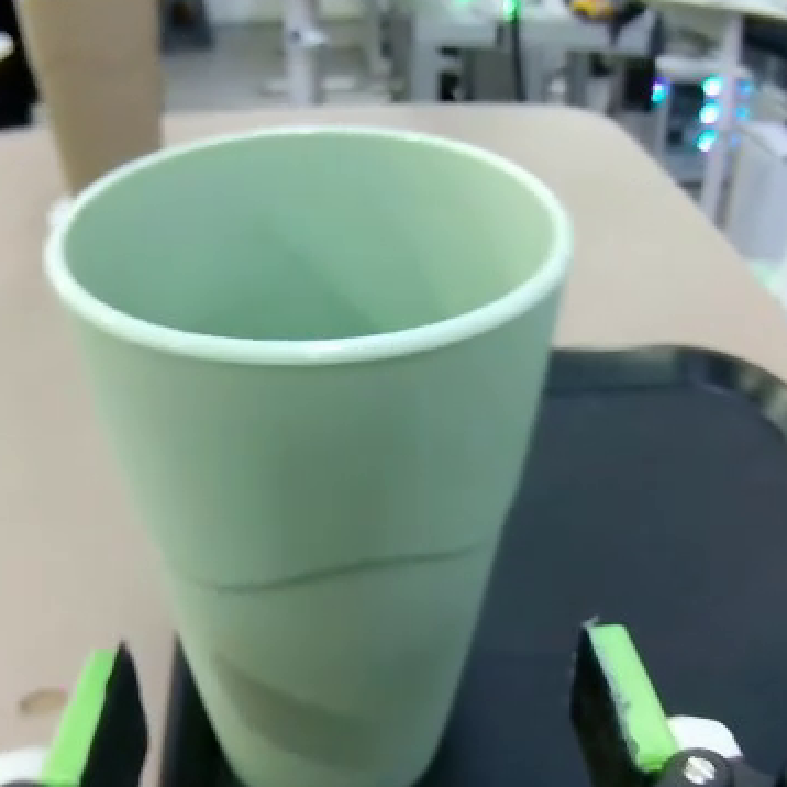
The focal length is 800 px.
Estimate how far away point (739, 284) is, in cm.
41.2
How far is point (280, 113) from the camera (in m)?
0.674
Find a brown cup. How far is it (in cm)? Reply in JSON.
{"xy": [91, 27], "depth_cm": 41.7}
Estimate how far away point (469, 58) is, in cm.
194.6
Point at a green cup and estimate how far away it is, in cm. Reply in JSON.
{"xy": [315, 308], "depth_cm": 18.0}
